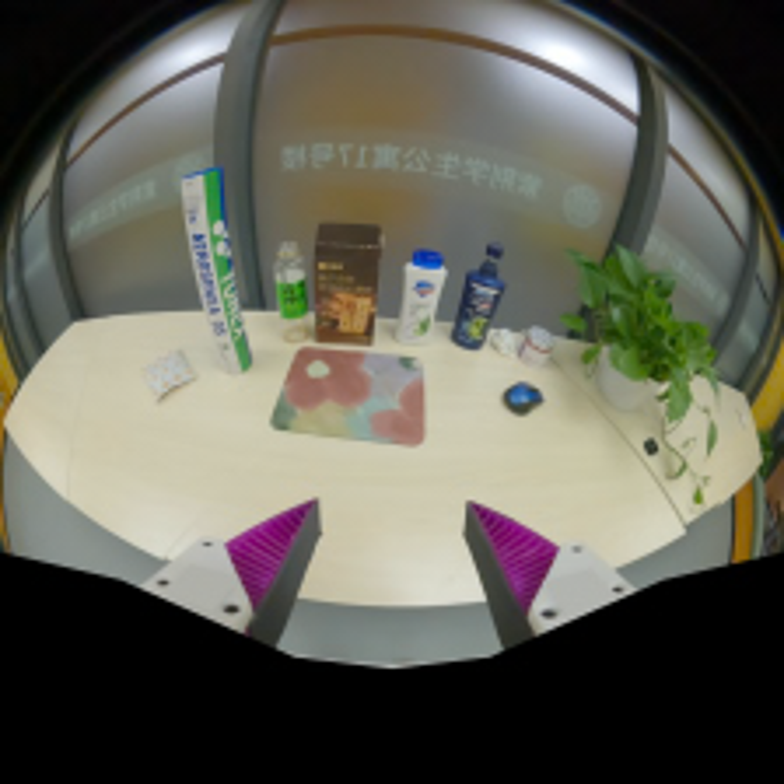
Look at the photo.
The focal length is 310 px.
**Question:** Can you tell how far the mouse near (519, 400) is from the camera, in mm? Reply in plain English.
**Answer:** It's about 532 millimeters away.

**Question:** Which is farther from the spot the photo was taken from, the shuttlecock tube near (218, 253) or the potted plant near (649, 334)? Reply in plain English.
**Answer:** Farther: the potted plant

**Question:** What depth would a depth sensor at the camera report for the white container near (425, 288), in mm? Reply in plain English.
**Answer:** Looks like 547 millimeters.

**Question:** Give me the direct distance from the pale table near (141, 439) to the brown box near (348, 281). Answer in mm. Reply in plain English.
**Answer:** I get 488 millimeters.

